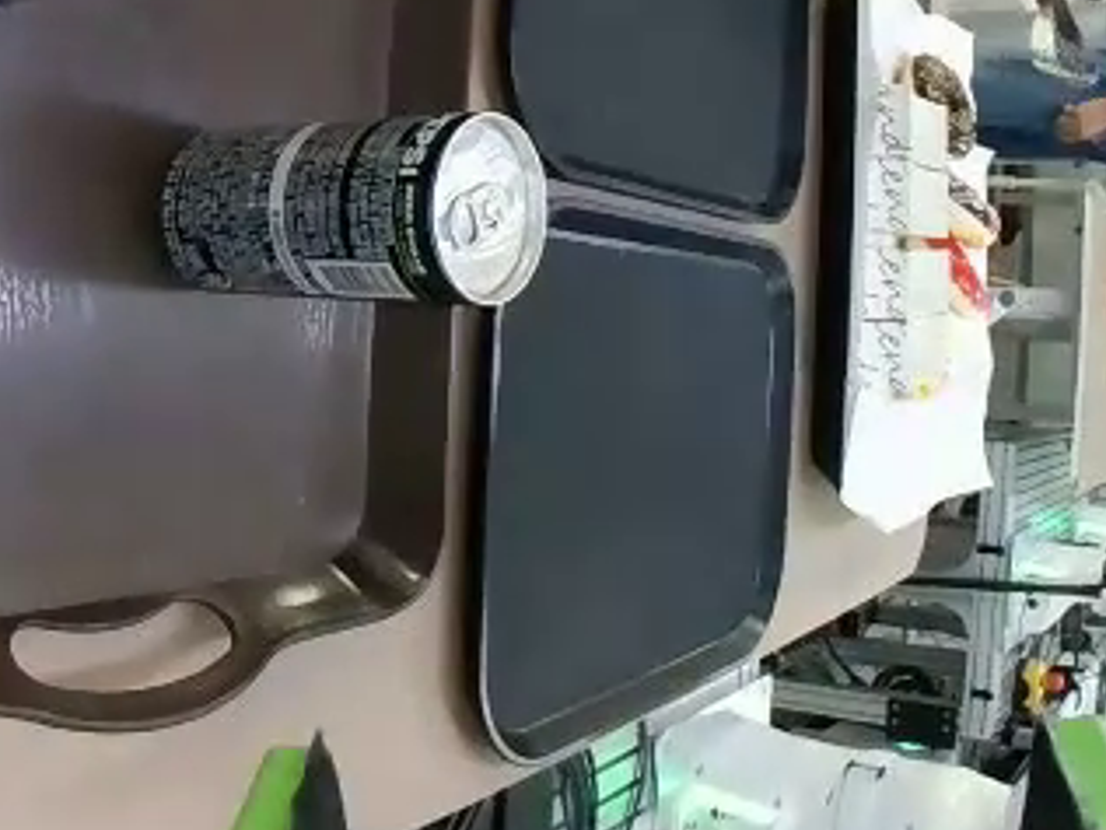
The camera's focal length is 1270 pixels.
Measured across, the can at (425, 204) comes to 4.7cm.
